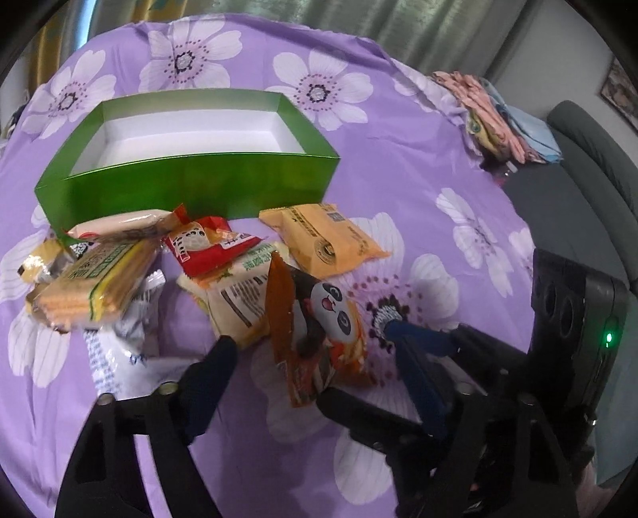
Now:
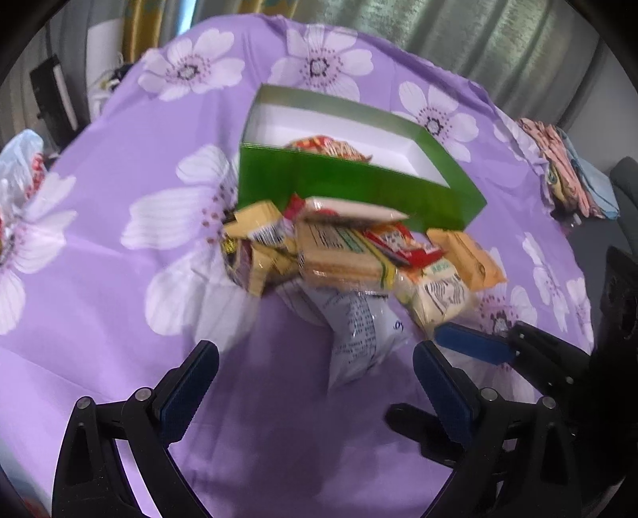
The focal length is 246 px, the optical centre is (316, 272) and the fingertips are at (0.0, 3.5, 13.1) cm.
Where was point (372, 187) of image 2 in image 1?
[174, 182]
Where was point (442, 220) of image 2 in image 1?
[284, 195]
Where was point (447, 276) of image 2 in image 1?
[265, 270]
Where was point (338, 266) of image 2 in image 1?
[52, 303]
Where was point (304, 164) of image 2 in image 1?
[101, 181]
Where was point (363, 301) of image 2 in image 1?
[94, 335]
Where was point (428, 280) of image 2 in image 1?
[228, 283]
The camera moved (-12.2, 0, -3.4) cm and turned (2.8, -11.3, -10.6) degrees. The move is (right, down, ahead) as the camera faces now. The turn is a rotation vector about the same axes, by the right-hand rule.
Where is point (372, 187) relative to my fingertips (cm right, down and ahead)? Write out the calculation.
In image 1: (174, 182)
Lens distortion: too large to triangulate
Estimated depth ~ 20.5 cm
Right of the camera ~ 4.9 cm
Down from the camera ~ -7.5 cm
Offset = (right, down, depth) - fingertips = (4.9, -7.5, 20.5) - (0.0, 3.5, 13.1) = (4.9, -11.0, 7.4) cm
Between the fingers? no
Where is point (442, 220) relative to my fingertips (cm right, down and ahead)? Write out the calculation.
In image 1: (284, 195)
Lens distortion: too large to triangulate
Estimated depth ~ 24.7 cm
Right of the camera ~ 14.2 cm
Down from the camera ~ -5.8 cm
Offset = (right, down, depth) - fingertips = (14.2, -5.8, 24.7) - (0.0, 3.5, 13.1) = (14.2, -9.3, 11.6) cm
Between the fingers? no
